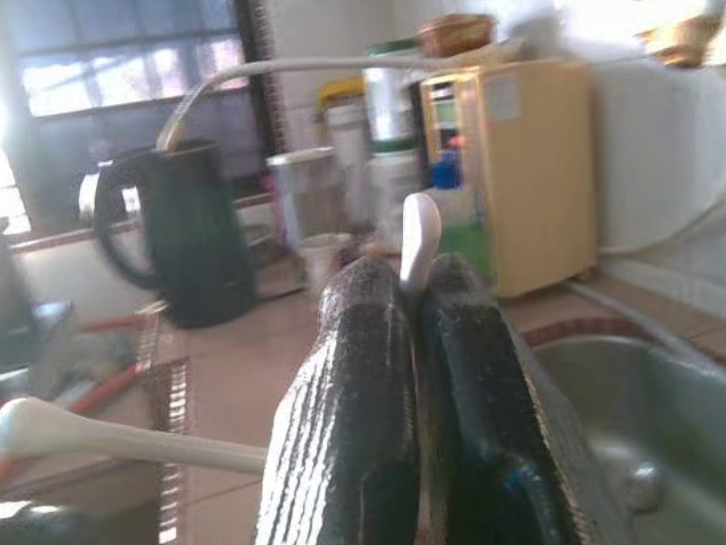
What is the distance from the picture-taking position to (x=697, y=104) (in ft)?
1.72

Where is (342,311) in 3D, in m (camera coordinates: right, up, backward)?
(-0.003, -0.005, -0.074)

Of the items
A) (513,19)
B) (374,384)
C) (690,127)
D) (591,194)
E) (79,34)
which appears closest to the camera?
(374,384)

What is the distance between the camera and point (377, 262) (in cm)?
8.9

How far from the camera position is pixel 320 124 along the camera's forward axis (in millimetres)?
1169

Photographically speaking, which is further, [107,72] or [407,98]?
[107,72]

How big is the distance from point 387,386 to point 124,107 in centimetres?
129.9

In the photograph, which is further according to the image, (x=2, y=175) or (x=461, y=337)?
(x=2, y=175)

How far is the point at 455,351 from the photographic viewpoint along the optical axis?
68 mm

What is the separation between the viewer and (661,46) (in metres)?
0.32

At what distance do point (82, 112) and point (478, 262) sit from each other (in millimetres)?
1006

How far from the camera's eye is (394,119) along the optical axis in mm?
882

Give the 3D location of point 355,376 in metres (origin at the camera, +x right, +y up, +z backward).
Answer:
(-0.001, -0.012, -0.062)

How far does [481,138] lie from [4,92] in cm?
106.5

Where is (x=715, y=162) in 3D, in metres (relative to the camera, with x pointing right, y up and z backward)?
(0.354, 0.110, -0.521)

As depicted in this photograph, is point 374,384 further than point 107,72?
No

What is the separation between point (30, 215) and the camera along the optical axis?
1193 millimetres

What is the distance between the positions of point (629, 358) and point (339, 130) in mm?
721

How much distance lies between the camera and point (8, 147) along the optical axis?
1.15 metres

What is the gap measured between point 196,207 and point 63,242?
520 mm

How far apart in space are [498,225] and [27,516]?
1.742 ft

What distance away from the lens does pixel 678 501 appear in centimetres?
53.8

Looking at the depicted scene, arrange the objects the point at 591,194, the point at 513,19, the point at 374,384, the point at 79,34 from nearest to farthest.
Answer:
the point at 374,384, the point at 591,194, the point at 513,19, the point at 79,34
